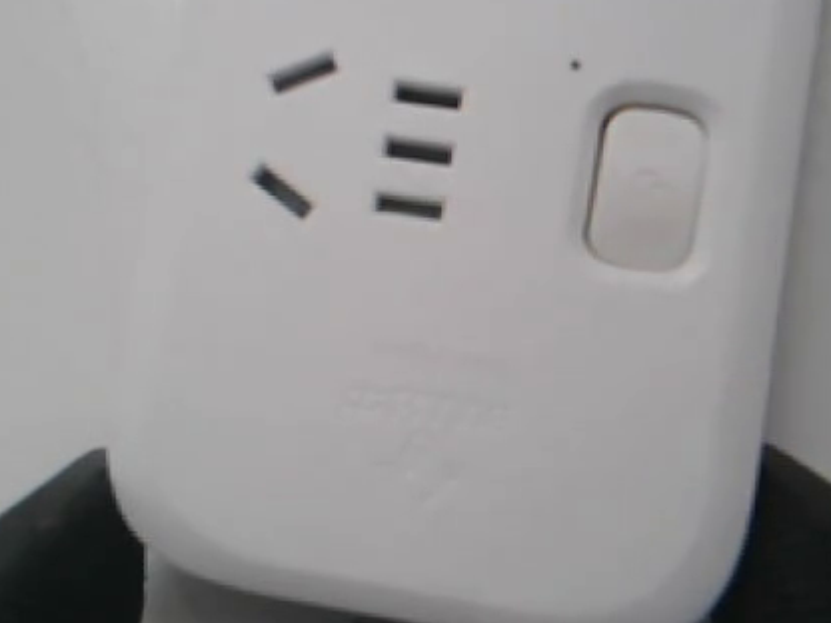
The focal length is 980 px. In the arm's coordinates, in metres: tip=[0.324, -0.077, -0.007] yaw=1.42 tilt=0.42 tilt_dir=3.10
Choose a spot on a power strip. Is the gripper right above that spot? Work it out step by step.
Power strip: at (446, 362)
Spot straight below the gripper: (436, 557)
Gap right in the picture ≈ 0.001 m
Gap up in the picture ≈ 0.023 m
Picture right, in the arm's axes = (cos(yaw), sin(yaw)) = (cos(1.42), sin(1.42)) = (0.150, 0.989)
Picture up, in the arm's axes = (-sin(yaw), cos(yaw)) = (-0.989, 0.150)
Move = gap right × picture right + gap up × picture up = 0.001 × (0.150, 0.989) + 0.023 × (-0.989, 0.150) = (-0.023, 0.004) m
New position = tip + move = (0.324, -0.077) + (-0.023, 0.004) = (0.301, -0.073) m
Distance to move = √((-0.023)² + 0.004²) = 0.023 m
Lined up (within 0.02 m)? 0.023 ≥ 0.02, so no
